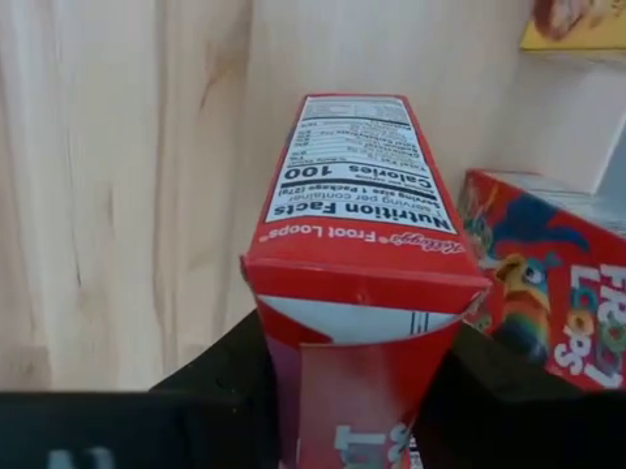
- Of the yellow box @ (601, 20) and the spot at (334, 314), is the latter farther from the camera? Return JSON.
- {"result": false}
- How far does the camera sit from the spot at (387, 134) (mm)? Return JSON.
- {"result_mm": 103}
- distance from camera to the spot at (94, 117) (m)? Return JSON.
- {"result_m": 0.223}
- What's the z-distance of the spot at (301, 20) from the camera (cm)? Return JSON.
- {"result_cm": 18.3}
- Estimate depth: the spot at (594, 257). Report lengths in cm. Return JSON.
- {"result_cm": 15.2}
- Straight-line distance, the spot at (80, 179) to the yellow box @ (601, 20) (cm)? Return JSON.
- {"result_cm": 25.7}
